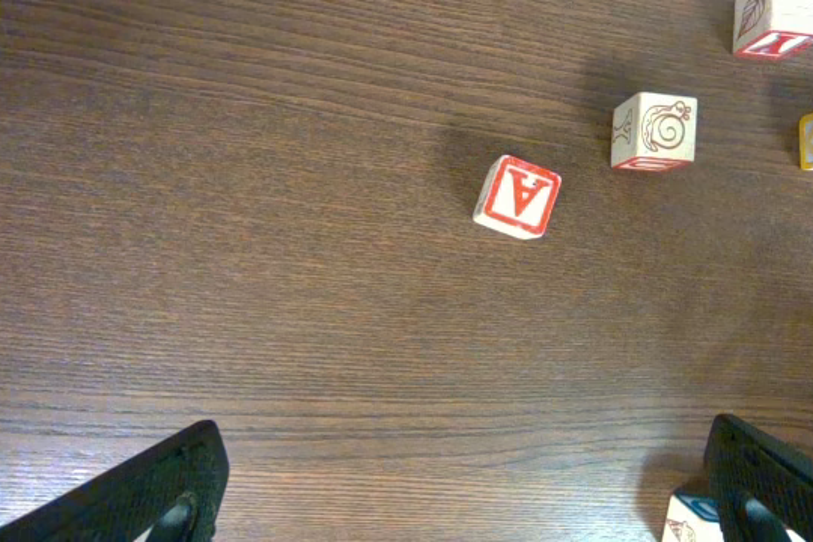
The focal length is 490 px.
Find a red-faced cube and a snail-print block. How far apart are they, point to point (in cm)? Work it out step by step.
Red-faced cube: pixel (520, 190), depth ≈ 22.3 cm
Snail-print block: pixel (654, 121), depth ≈ 23.2 cm
Gap in the image plane ≈ 7.4 cm
Depth gap = 23.2 − 22.3 = 0.9 cm
Straight-line distance = √(gap in the image plane² + depth gap²) = √(7.4² + 0.9²) = 7.5 cm
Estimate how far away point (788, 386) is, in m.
0.278
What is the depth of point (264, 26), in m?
0.238
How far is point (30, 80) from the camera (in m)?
0.225
